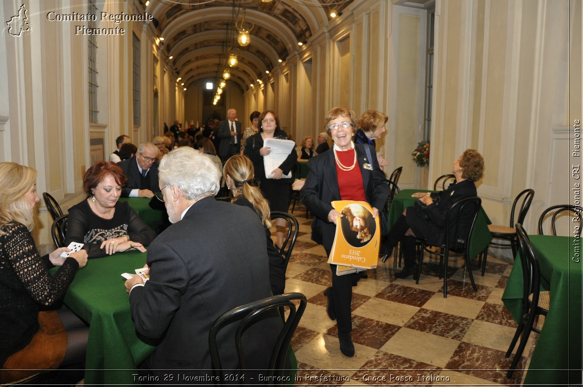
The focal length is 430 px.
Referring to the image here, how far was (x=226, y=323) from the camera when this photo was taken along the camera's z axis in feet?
4.55

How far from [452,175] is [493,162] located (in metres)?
0.60

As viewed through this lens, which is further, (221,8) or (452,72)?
(221,8)

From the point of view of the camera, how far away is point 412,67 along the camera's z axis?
802 cm

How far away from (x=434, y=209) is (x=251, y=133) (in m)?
3.02

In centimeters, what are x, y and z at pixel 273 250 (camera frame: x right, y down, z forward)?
(-11, 34, 257)

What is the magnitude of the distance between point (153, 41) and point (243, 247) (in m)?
12.4

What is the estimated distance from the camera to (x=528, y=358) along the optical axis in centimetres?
275

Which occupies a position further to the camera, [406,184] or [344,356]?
[406,184]

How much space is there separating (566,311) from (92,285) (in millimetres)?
2285

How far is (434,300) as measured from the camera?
12.4 ft

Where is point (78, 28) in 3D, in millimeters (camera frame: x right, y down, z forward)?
(-2401, -1860, 4906)

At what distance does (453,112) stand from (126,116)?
5.77 metres

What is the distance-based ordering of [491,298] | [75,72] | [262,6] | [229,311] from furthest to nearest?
[262,6], [75,72], [491,298], [229,311]

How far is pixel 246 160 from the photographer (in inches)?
110

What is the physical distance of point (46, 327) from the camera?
6.58 feet

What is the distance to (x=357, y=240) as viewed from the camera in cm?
265

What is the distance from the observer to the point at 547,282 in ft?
8.36

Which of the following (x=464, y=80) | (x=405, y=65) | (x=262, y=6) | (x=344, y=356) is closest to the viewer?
(x=344, y=356)

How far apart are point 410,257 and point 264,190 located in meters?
1.66

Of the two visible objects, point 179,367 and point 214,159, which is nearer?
point 179,367

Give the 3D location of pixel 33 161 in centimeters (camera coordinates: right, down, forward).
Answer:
(-215, -27, 361)

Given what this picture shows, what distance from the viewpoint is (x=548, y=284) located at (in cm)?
260
